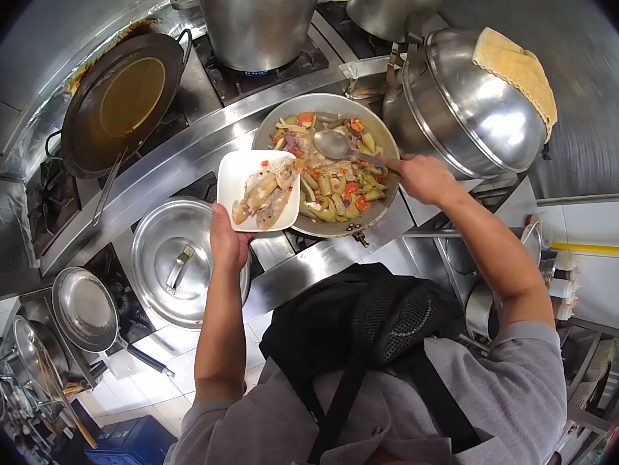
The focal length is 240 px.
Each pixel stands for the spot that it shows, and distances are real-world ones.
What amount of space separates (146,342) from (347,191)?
30.77 inches

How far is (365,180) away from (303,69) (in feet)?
1.095

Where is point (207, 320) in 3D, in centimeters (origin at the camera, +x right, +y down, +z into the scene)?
(-17.8, 15.1, 36.6)

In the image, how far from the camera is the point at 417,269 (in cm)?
129.7

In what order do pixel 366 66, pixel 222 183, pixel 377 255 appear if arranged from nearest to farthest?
1. pixel 222 183
2. pixel 366 66
3. pixel 377 255

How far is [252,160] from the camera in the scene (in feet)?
1.434

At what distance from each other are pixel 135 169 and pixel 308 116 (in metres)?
0.493

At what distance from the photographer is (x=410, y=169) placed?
36.2 centimetres

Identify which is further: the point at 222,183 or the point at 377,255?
the point at 377,255

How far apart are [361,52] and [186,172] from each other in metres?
0.613

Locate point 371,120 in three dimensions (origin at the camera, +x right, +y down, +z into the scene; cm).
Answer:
(16.3, -29.7, 56.5)

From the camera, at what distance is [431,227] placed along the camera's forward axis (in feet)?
3.915

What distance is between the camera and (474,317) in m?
0.879

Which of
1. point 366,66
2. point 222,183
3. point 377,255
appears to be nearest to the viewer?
point 222,183

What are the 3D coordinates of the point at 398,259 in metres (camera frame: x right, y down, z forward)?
(0.555, 0.170, 1.407)

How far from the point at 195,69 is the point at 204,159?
26.7 cm

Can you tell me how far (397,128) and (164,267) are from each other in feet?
2.363

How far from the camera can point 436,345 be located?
0.236m

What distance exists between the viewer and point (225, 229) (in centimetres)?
38.0

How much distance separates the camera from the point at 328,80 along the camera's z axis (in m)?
0.535

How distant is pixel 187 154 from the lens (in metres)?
0.578

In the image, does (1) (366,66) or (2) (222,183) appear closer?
(2) (222,183)
